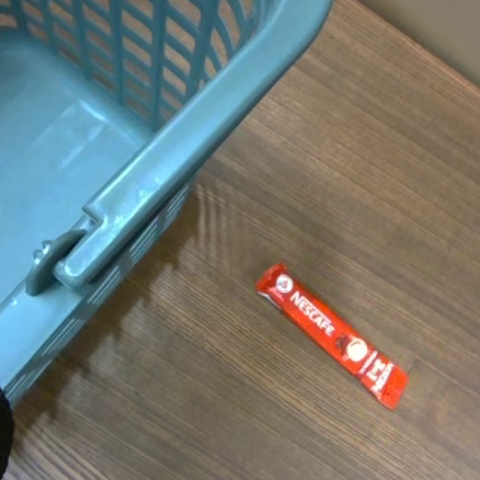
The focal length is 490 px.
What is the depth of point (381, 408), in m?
0.419
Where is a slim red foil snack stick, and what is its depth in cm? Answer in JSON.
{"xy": [381, 376], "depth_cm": 42.0}
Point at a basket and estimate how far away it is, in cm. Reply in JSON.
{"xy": [11, 97], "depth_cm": 41.6}
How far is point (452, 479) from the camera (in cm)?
41.3
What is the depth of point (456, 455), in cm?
41.9
